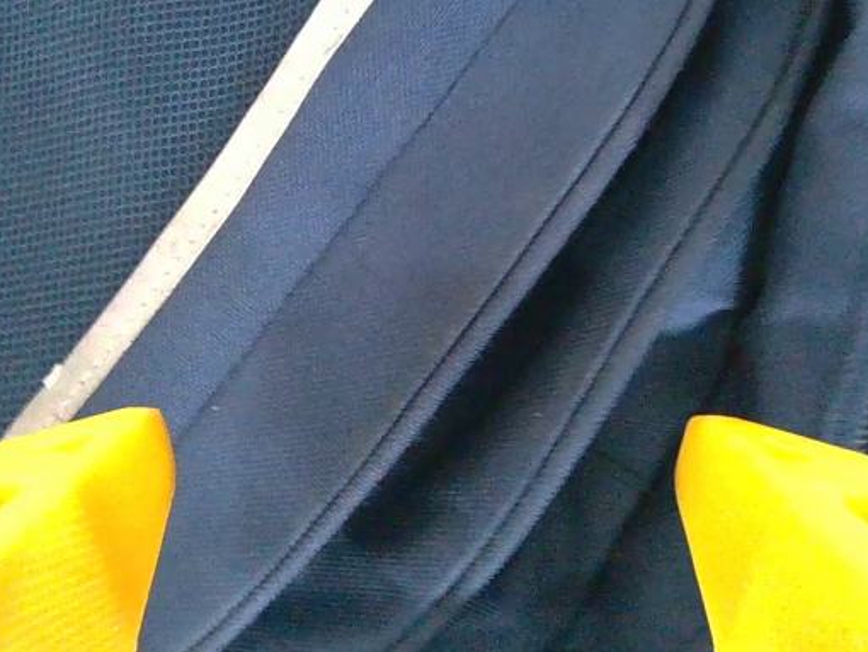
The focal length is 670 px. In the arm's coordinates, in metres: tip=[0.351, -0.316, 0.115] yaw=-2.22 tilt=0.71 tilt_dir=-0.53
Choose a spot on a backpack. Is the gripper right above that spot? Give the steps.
Backpack: pixel (172, 70)
Where the gripper would land: (445, 428)
Offset right in the image ≈ -0.057 m
Offset up in the image ≈ 0.072 m
Image right, in the arm's axes = (cos(yaw), sin(yaw)) = (cos(-2.22), sin(-2.22)) = (-0.605, -0.797)
Image up, in the arm's axes = (-sin(yaw), cos(yaw)) = (0.797, -0.605)
Move = offset right · image right + offset up · image up = -0.057 · (-0.605, -0.797) + 0.072 · (0.797, -0.605) = (0.092, 0.002) m
New position = tip + move = (0.351, -0.316) + (0.092, 0.002) = (0.443, -0.314) m
Length of the move = √(0.092² + 0.002²) = 0.092 m
Lined up (within 0.02 m)? 0.092 ≥ 0.02, so no
